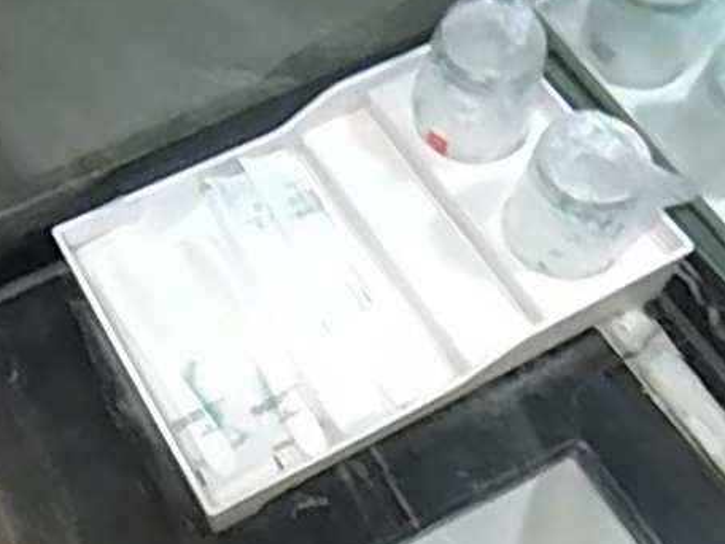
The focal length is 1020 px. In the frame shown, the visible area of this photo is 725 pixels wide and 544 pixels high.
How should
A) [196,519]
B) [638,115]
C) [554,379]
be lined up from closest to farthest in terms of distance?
[196,519] < [554,379] < [638,115]

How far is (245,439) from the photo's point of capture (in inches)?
23.33

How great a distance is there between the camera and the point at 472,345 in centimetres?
60.6

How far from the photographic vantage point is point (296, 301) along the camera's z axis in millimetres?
634

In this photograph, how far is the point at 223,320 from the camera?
2.068 ft

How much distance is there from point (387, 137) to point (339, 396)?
0.618 ft

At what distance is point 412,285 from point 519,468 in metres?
0.13

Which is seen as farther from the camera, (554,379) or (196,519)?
(554,379)

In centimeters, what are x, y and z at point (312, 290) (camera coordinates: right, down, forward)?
(-3.1, 1.1, 63.6)

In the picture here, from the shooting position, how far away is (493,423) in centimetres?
62.2

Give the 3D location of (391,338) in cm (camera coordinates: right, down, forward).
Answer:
(1.7, 4.0, 61.7)

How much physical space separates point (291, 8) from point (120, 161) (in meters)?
0.14

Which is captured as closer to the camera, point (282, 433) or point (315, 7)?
point (282, 433)

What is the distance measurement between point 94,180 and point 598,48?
0.35m

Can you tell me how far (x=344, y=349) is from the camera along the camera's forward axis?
2.024 feet

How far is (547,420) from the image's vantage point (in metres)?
0.62

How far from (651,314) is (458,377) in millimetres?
161

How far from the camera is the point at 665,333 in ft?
2.21

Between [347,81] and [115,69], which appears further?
[347,81]

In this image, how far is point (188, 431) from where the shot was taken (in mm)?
593

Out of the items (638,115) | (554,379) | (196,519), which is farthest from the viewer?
(638,115)

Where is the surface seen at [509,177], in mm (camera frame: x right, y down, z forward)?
(93, -60, 668)

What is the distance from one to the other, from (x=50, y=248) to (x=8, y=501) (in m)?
0.16
